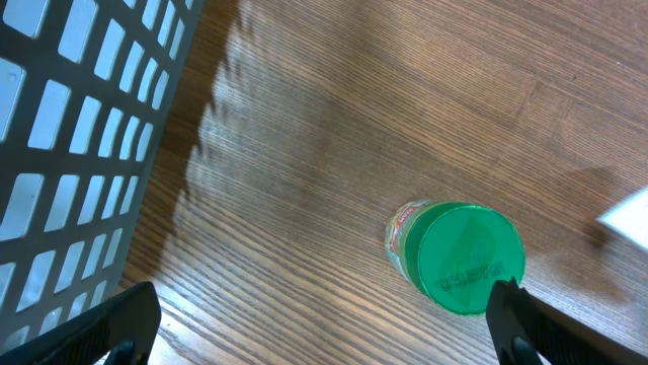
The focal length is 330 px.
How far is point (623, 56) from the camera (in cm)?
28.8
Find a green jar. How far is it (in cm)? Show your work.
Location: (453, 243)
Edges: (425, 293), (487, 207)
Apparent span = sqrt((487 - 425)**2 + (293 - 207)**2) = 106 px
True span ~ 6.2 cm
Distance = focal length * true span / apparent span = 330 * 6.2 / 106 = 19.3 cm
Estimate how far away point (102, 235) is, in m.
0.196
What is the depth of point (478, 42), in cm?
28.3
